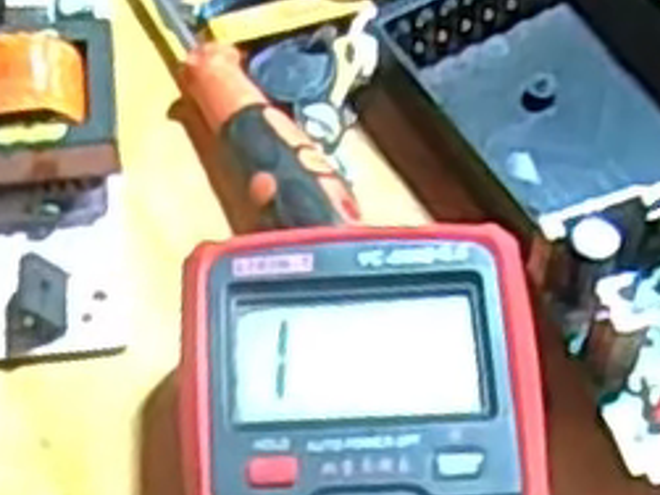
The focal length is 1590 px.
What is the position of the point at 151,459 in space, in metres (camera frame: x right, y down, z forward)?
(-0.051, 0.060, 0.447)

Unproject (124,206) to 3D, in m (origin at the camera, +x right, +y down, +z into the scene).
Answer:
(-0.064, -0.013, 0.492)

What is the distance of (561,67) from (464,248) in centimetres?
11.9

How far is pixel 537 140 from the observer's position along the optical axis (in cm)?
50.4

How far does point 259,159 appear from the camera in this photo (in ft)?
1.551

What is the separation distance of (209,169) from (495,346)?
13.2 centimetres

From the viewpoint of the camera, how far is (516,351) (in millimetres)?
408

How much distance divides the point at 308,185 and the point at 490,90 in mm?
80

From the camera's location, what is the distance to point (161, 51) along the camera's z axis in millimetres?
524

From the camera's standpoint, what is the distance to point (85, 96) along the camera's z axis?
47.8 centimetres

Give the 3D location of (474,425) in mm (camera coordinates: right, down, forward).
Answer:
(35, 44, 396)

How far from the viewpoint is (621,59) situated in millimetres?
516

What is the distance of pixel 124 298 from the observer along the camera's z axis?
18.70 inches

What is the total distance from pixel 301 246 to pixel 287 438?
54mm

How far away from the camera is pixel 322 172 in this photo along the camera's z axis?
1.549ft

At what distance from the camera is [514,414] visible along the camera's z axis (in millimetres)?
398
